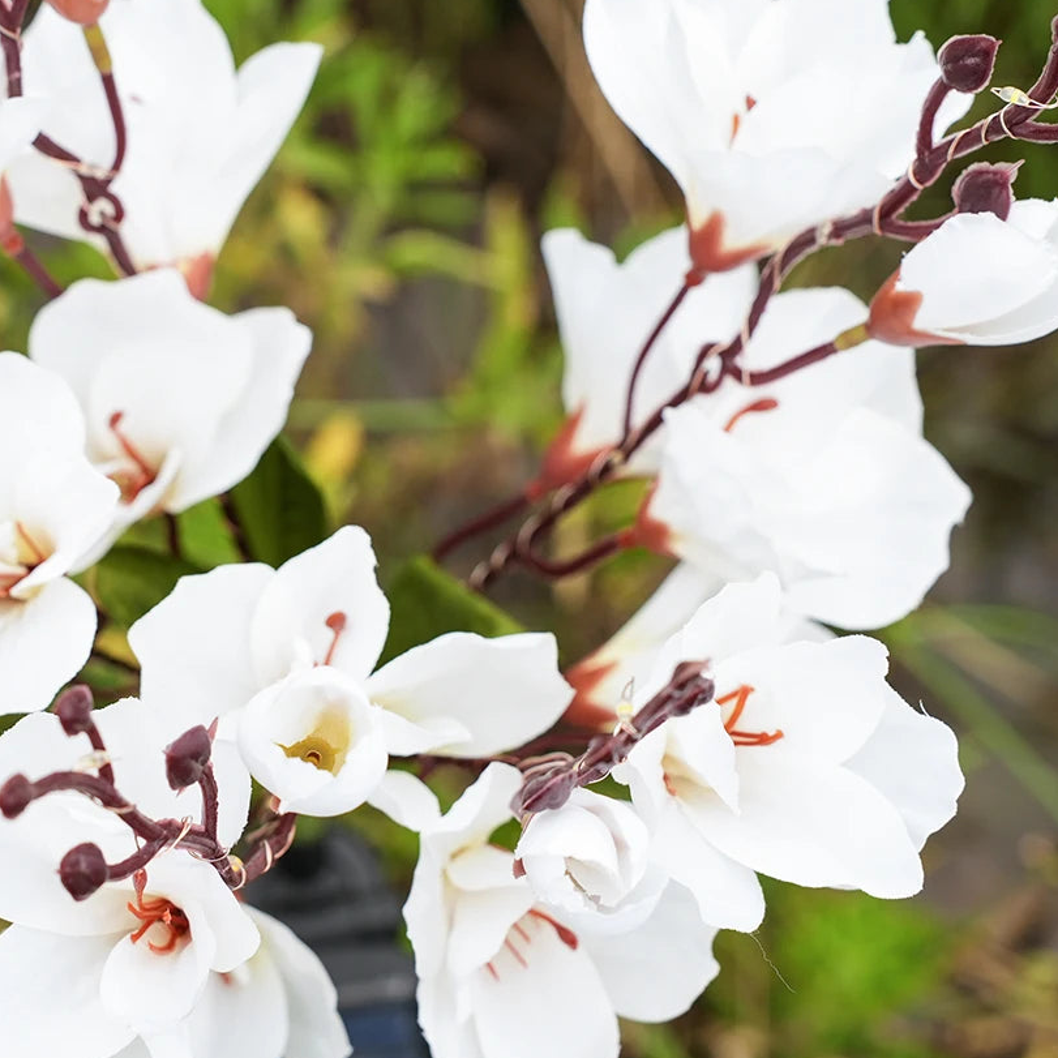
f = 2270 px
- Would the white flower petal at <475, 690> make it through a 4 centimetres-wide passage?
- yes
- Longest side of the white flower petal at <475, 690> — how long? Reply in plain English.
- Roughly 4.4 centimetres.
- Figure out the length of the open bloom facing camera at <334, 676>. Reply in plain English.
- Somewhere around 9.1 centimetres.
